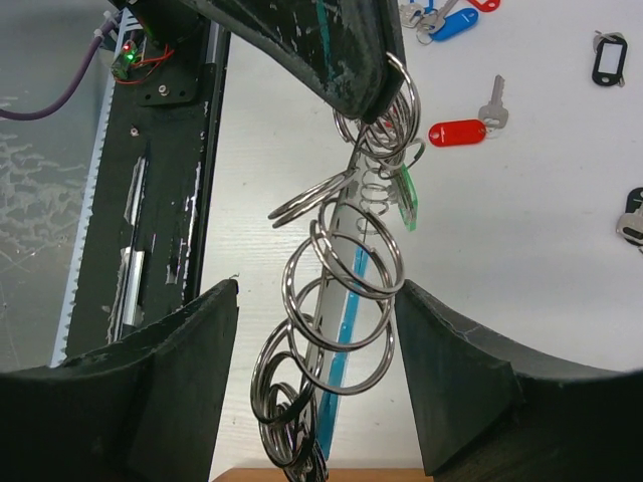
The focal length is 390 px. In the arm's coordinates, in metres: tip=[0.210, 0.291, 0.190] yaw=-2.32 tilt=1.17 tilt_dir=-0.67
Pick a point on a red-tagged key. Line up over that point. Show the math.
Red-tagged key: at (458, 133)
Spot straight below the gripper: (355, 321)
Gap right in the picture ≈ 0.095 m
Gap up in the picture ≈ 0.159 m
Picture right, in the arm's axes = (cos(yaw), sin(yaw)) = (cos(-2.32), sin(-2.32)) = (-0.681, -0.732)
Picture up, in the arm's axes = (-sin(yaw), cos(yaw)) = (0.732, -0.681)
Move = gap right × picture right + gap up × picture up = 0.095 × (-0.681, -0.732) + 0.159 × (0.732, -0.681) = (0.052, -0.178) m
Target = tip + move = (0.210, 0.291) + (0.052, -0.178) = (0.262, 0.113) m
Length of the move = √(0.052² + (-0.178)²) = 0.185 m
Lined up already (within 0.02 m)? 0.185 ≥ 0.02, so no
